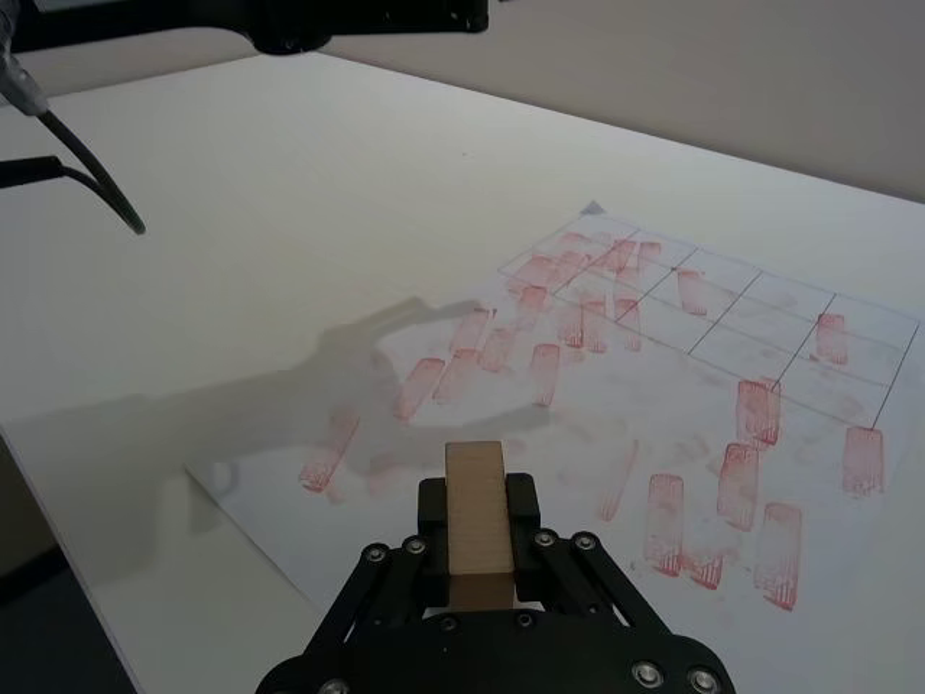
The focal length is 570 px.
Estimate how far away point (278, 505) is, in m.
0.207
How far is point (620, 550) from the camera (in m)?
0.192
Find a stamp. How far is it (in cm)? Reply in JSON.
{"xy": [477, 527], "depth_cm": 15.4}
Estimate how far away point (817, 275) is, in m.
0.320
